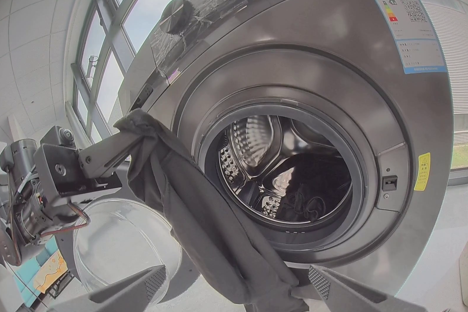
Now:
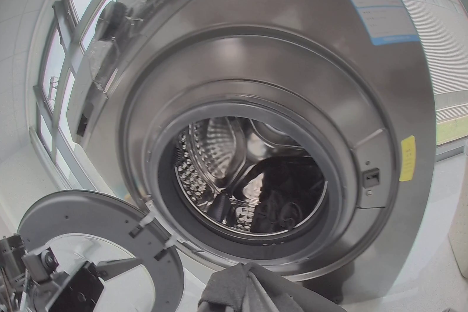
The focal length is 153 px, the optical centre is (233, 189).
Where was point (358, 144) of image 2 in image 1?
[382, 153]
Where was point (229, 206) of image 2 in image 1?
[257, 193]
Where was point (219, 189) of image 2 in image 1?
[250, 177]
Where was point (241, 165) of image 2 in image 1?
[275, 157]
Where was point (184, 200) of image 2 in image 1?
[221, 181]
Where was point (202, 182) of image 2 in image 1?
[235, 168]
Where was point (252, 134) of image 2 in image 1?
[288, 131]
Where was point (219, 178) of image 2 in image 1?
[251, 166]
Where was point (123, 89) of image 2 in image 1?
[186, 79]
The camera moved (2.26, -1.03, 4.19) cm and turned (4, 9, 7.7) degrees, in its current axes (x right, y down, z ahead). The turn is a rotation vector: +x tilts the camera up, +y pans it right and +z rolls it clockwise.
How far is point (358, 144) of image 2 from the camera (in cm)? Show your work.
Match in image 1: (382, 153)
Lens distortion: too large to triangulate
Depth: about 13.2 cm
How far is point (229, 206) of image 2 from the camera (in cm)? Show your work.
Match in image 1: (257, 193)
Lens distortion: small
With the camera's turn undone = (257, 193) rotated by (-4, -9, -7.7) degrees = (234, 202)
Disparity in x = 234 - 229 = 5 px, too small to triangulate
Depth: about 58.7 cm
